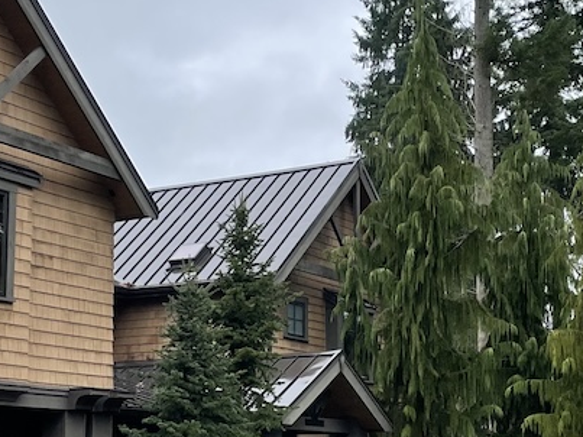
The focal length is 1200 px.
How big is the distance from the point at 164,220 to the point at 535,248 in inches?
312

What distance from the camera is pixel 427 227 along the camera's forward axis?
2030 centimetres

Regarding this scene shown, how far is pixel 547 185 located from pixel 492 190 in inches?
142

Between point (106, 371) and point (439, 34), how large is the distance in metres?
18.0

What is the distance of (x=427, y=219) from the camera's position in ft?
66.7

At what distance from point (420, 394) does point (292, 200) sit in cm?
655

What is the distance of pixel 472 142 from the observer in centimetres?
3144

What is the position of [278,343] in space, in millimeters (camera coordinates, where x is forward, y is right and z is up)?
(22901, -256, -2406)

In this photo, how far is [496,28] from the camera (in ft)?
89.2

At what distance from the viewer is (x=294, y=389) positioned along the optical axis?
62.2 ft

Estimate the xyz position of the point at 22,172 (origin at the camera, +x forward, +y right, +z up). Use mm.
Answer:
(15105, -3409, 573)

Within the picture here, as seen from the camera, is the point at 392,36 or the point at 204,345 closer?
the point at 204,345

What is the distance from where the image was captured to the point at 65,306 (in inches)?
619

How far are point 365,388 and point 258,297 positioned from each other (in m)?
3.39

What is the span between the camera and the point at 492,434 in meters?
20.9

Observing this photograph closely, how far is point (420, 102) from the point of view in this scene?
2075cm

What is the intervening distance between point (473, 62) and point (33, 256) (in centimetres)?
1475

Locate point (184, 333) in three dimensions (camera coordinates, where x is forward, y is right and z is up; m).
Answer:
(16.21, -1.46, -1.57)

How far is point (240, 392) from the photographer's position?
1675cm
